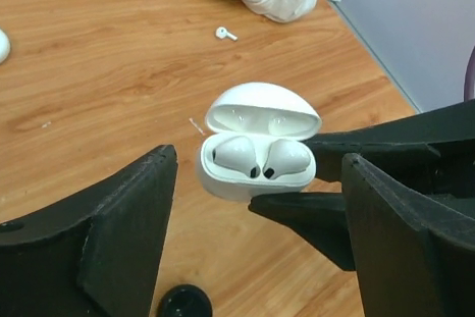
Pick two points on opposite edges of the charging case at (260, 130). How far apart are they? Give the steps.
Real span ≈ 4.6 cm
Edges: (252, 196), (266, 82)
Apparent span = √((266 − 252)² + (196 − 82)²) = 115 px
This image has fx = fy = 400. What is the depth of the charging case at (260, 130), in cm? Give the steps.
Depth = focal length × real span / apparent span = 400 × 4.6 / 115 = 16.0 cm
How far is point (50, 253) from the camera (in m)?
0.061
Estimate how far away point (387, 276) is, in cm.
9.2
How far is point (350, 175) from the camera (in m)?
0.131
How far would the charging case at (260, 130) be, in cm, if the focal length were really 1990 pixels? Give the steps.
Depth = focal length × real span / apparent span = 1990 × 4.6 / 115 = 79.6 cm
